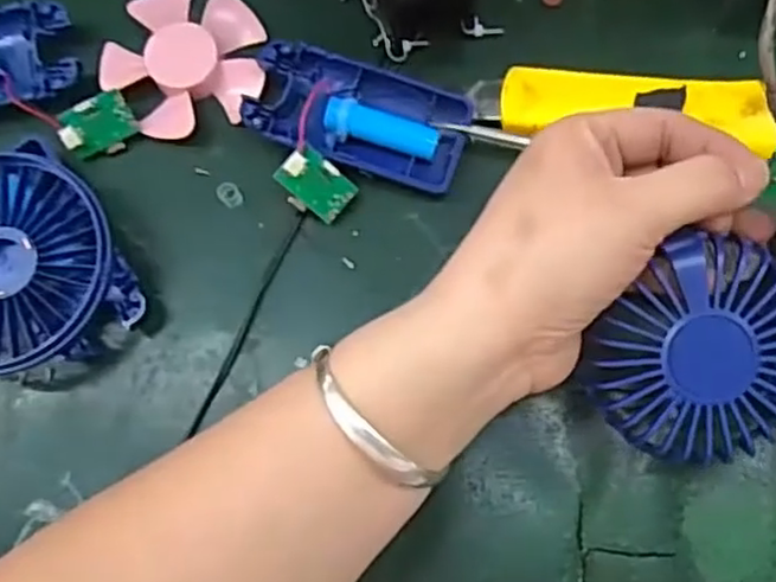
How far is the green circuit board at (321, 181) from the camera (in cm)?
33.5
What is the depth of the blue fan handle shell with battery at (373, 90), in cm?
34.3
